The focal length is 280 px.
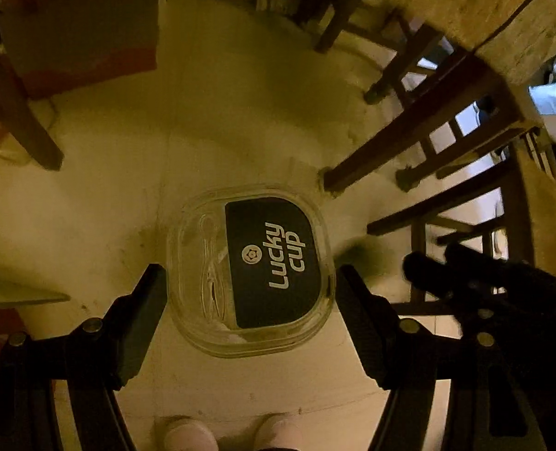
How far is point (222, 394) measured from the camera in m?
0.52

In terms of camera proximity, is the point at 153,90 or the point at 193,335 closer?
the point at 193,335

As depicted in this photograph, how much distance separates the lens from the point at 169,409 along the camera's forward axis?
47.0 centimetres

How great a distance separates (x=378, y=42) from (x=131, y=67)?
2.549ft

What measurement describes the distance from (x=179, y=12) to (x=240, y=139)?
20.51 inches

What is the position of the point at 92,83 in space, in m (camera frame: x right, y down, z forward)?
(-0.470, -0.355, 0.538)

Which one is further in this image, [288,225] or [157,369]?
[157,369]

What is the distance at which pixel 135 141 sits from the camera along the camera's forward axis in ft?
1.83

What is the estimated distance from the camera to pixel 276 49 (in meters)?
0.76

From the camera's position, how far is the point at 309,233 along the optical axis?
0.394 ft

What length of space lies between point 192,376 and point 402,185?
29.48 inches

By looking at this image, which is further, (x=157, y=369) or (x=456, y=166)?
(x=456, y=166)

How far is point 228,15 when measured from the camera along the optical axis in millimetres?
737

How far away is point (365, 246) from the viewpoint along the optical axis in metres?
0.71

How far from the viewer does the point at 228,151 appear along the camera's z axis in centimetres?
63.2

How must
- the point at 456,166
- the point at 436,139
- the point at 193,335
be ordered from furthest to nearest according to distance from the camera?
the point at 436,139 → the point at 456,166 → the point at 193,335

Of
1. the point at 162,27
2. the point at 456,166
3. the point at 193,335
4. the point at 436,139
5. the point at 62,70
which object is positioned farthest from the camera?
the point at 436,139

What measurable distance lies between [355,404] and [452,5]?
79.9cm

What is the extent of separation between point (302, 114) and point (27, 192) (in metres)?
0.73

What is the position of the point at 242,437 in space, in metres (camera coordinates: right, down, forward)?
(-0.064, 0.486, 0.507)

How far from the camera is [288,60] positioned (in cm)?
76.4

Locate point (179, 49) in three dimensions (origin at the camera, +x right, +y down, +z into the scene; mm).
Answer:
(-270, -493, 648)

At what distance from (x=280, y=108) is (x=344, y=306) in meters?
0.69
